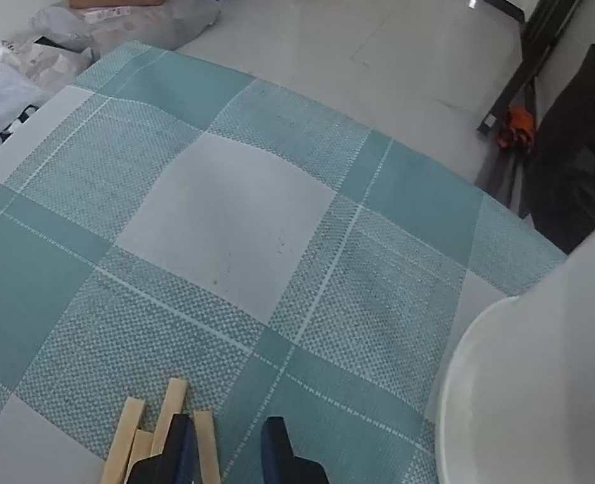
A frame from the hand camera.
When you look at this photo, can you tell me which of the two, the spot at pixel x=513, y=381 or the spot at pixel x=338, y=330, is positioned farther away from the camera that took it?
the spot at pixel x=338, y=330
What's the depth of the spot at pixel x=341, y=223 in this frame? A rough figure will do. Spell it out.
one hundred sixty-six millimetres
Which is the more distant of the spot at pixel x=388, y=138 and the spot at pixel x=415, y=395?
the spot at pixel x=388, y=138
camera to the spot at pixel x=239, y=352 distance pls
A rough figure will do. Spell it out.
one hundred twenty-nine millimetres
